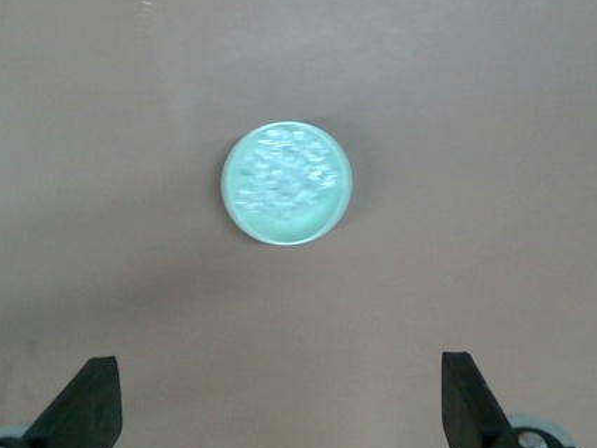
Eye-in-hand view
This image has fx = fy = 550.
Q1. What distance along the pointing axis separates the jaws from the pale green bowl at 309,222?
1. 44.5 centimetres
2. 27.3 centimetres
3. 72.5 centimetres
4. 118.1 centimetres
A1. 1. 44.5 centimetres

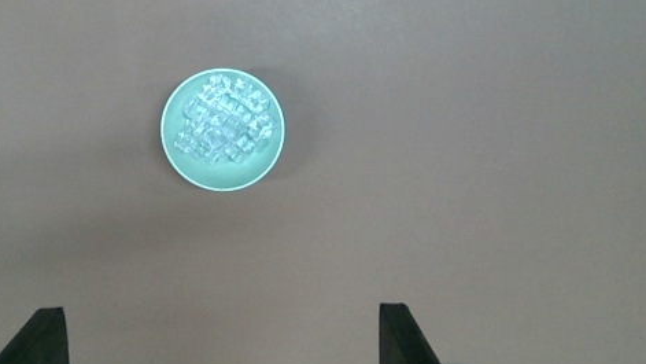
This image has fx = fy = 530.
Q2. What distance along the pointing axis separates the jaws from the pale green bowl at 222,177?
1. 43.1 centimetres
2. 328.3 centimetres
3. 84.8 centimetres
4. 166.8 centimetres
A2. 1. 43.1 centimetres

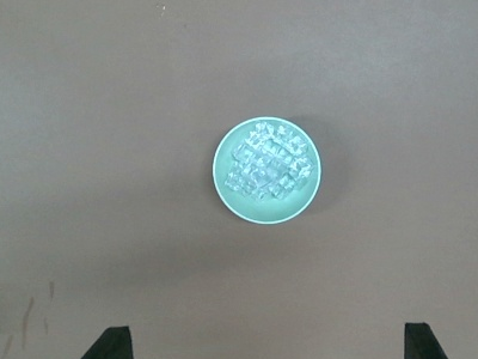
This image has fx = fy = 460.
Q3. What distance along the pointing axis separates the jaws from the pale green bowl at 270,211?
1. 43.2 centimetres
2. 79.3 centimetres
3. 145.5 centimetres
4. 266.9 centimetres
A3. 1. 43.2 centimetres

